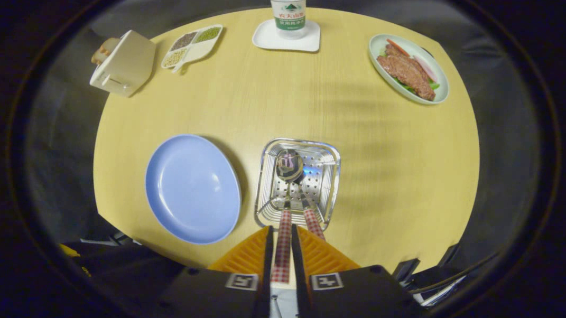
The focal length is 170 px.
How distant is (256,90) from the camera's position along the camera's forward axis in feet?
0.923

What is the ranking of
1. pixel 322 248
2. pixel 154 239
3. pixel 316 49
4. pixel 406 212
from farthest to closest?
pixel 154 239 > pixel 316 49 > pixel 406 212 > pixel 322 248

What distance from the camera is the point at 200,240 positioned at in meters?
0.250

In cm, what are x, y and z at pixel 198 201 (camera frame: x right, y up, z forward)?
(-15.1, -8.7, 27.7)

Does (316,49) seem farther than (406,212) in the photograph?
Yes

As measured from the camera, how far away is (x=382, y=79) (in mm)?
255

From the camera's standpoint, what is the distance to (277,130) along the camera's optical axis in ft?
0.900

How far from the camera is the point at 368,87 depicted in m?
0.259

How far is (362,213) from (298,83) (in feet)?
0.902

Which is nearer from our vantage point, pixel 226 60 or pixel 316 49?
pixel 316 49

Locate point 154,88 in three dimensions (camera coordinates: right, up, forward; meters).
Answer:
(-0.328, 0.207, 0.312)

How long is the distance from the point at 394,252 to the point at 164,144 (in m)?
0.492

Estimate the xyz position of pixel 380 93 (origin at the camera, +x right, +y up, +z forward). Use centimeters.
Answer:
(17.5, 13.7, 25.5)

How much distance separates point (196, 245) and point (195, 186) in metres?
0.144

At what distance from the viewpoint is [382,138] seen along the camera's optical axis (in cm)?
25.2

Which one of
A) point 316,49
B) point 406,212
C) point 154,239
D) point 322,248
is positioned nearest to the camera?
point 322,248

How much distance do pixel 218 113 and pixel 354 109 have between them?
237 millimetres

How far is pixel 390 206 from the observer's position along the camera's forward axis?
243 millimetres

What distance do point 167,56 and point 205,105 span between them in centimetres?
25.1

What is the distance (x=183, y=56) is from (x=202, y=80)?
0.384ft

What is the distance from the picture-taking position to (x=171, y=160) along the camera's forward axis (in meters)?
0.283

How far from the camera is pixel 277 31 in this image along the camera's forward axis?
0.269 m
